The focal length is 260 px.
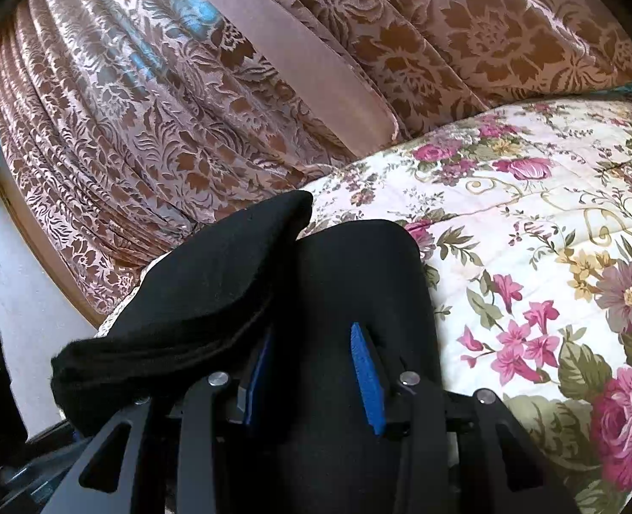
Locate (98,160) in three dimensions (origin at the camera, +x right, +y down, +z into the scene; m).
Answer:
(-0.557, -0.255, 0.465)

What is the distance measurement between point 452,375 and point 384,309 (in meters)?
0.05

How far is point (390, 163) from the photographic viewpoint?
33.9cm

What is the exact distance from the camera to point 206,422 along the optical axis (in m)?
0.06

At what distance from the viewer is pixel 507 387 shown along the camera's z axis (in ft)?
0.26

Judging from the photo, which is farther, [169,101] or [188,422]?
[169,101]

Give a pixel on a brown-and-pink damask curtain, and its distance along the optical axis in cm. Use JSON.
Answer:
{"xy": [141, 122], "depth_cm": 41.0}

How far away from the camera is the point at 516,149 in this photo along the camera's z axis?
21.0cm

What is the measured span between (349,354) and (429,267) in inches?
3.60

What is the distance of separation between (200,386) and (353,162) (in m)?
0.46

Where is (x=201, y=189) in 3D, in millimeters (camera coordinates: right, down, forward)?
(-255, -152, 531)

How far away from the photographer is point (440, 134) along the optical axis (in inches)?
13.09

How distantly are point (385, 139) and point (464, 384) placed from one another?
395 millimetres

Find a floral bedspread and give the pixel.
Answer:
(546,220)

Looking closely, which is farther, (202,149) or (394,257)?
(202,149)

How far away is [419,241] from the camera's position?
0.19 meters

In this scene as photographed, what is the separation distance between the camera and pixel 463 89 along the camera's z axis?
13.05 inches

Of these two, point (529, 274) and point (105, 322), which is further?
point (105, 322)

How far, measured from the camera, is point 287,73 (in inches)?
13.49
